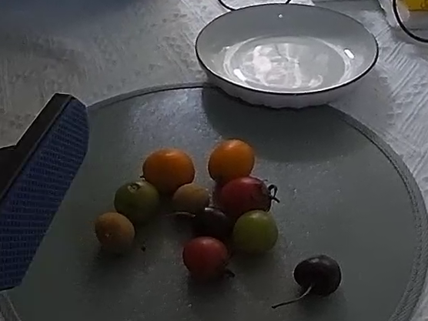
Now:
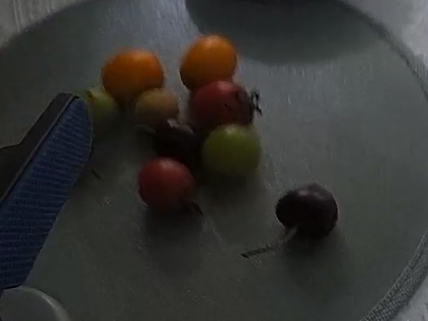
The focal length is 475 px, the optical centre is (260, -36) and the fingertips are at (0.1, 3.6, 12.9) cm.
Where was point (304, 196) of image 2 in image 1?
[315, 263]
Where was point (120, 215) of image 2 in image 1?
[166, 281]
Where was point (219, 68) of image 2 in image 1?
[240, 166]
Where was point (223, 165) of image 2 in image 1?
[249, 243]
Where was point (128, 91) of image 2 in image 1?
[167, 184]
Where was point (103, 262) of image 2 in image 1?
[155, 317]
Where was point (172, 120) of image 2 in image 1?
[207, 207]
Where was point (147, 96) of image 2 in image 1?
[183, 188]
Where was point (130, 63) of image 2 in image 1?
[164, 159]
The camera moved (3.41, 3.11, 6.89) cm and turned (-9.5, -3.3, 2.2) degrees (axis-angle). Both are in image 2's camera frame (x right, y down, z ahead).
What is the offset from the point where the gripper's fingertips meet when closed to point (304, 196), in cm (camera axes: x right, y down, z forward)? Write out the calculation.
Match in image 1: (315, 263)
Lens distortion: too large to triangulate
Depth by eye ≈ 19.4 cm
Right of the camera ≈ 1.9 cm
Down from the camera ≈ 10.4 cm
Offset = (right, down, depth) − fingertips = (1.9, 10.4, 19.4) − (0.1, 3.6, 12.9) = (1.8, 6.8, 6.5) cm
Would the fingertips close on that exact spot? no
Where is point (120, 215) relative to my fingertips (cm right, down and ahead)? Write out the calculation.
Match in image 1: (166, 281)
Lens distortion: large, but it mostly cancels out here
Corrected for the turn = (166, 281) rotated by (9.5, 3.3, -2.2) degrees = (211, 178)
Parallax in x = 211 − 120 = 91 px
Pixels from centre = 211 − 260 = -49 px
Depth = (focal length × move right − pixels from centre × move ahead) / parallax = (475 × 3.41 − (-49) × 6.89) / 91 = (1619.75 − (-337.61)) / 91 = 1957.36 / 91 = 21.5 cm
Right of the camera ≈ -7.3 cm
Down from the camera ≈ 13.1 cm
Offset = (right, down, depth) − fingertips = (-7.3, 13.1, 21.5) − (0.1, 3.6, 12.9) = (-7.4, 9.5, 8.6) cm
Would the fingertips close on that exact spot? no
